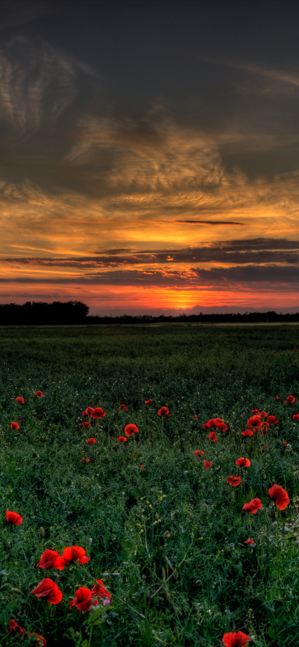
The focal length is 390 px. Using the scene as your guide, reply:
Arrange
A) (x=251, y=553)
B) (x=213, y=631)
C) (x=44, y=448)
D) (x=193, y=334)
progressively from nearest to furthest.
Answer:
(x=213, y=631) < (x=251, y=553) < (x=44, y=448) < (x=193, y=334)

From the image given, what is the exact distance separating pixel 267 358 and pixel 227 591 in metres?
9.20

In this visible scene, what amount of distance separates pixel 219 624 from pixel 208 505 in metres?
1.00

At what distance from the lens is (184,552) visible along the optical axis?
100 inches

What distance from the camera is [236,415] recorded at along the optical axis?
5.93 m

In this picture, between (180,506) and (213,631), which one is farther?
(180,506)

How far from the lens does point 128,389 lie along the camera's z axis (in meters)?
7.79

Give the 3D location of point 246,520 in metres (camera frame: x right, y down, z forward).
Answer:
(0.72, 1.46, 2.90)

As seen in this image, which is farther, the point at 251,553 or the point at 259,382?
the point at 259,382

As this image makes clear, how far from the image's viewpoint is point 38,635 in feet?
6.38

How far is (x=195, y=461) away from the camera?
3.88 meters

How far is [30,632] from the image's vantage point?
6.81 ft

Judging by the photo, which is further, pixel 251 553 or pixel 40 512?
pixel 40 512

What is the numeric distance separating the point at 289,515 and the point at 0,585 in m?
2.20

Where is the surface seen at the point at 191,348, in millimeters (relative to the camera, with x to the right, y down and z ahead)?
(1552, 928, 14344)

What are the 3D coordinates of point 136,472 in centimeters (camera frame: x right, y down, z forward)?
(-12, 138, 364)

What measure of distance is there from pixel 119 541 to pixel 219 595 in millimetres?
759

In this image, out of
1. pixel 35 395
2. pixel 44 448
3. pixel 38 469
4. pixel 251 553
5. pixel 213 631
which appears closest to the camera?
pixel 213 631

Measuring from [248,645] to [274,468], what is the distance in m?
2.04

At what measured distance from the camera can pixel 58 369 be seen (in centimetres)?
1002

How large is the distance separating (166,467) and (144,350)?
1032 cm

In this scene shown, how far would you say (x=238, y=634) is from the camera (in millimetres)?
1783

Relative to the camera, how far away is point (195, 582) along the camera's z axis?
238cm
